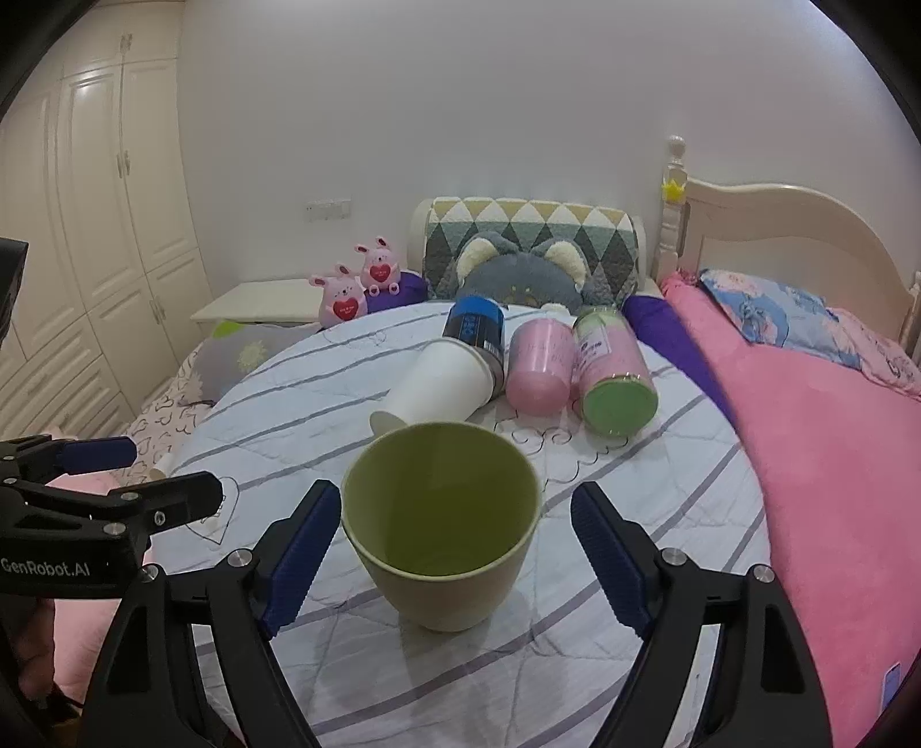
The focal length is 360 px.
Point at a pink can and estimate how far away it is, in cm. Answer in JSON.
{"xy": [539, 369], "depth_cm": 28.5}
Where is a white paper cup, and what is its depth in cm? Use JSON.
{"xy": [441, 383], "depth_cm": 26.8}
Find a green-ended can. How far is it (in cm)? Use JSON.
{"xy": [613, 371], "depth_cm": 25.8}
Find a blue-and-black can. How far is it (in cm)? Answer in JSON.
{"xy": [475, 328], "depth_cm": 32.5}
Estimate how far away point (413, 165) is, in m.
1.078
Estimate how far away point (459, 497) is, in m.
0.172
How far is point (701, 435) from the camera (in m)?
0.272
